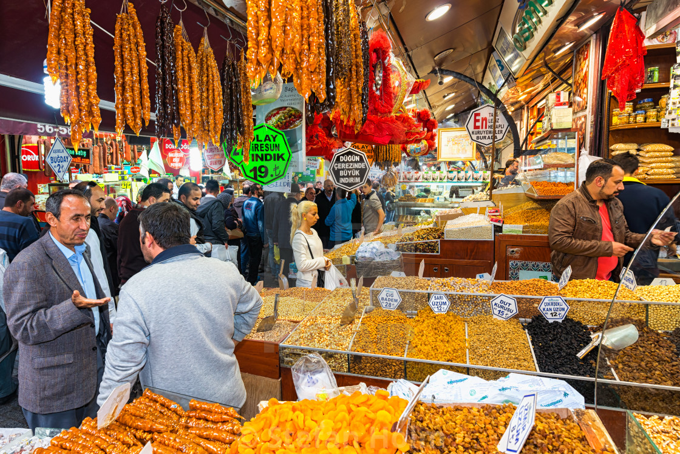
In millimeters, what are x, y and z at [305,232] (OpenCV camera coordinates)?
(-376, 62, 4090)

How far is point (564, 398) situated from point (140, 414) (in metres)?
1.84

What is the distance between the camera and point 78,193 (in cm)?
252

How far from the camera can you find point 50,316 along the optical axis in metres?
2.16

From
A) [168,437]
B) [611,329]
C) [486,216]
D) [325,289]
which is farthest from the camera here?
[486,216]

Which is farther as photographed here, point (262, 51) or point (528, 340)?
point (528, 340)

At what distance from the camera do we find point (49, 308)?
2285mm

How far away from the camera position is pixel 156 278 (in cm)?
175

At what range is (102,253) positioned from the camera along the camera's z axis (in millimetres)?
3340

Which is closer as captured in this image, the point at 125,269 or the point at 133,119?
the point at 133,119

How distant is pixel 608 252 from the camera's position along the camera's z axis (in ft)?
10.8

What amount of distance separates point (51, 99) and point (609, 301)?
4.07 meters

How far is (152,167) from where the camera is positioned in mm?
8359

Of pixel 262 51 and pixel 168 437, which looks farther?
pixel 262 51

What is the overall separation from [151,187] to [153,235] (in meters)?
2.64

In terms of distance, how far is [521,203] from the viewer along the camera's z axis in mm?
5691

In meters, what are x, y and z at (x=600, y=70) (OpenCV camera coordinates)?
(3.63, -2.19, 5.30)

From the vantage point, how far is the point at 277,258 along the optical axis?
4223 mm

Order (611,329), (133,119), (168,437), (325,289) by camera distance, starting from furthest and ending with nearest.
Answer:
(325,289) → (133,119) → (611,329) → (168,437)

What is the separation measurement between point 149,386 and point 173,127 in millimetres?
1653

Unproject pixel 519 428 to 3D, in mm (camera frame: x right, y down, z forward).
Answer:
(595, 670, 1261)

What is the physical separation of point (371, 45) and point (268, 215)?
6.65ft

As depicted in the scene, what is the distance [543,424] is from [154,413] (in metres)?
1.54
